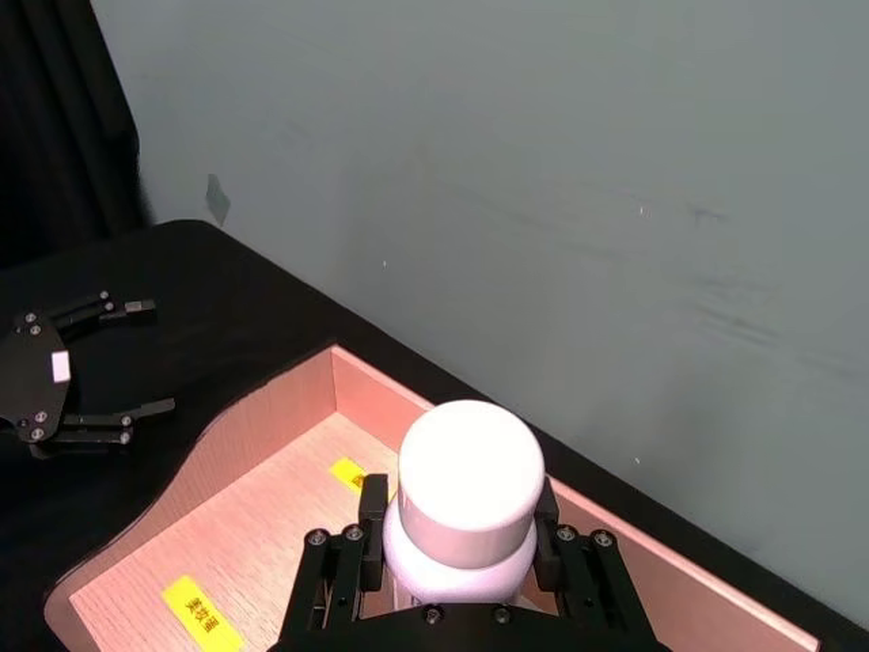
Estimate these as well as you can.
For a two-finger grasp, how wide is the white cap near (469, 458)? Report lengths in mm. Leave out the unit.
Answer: 32
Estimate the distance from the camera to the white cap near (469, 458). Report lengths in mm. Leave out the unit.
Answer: 124
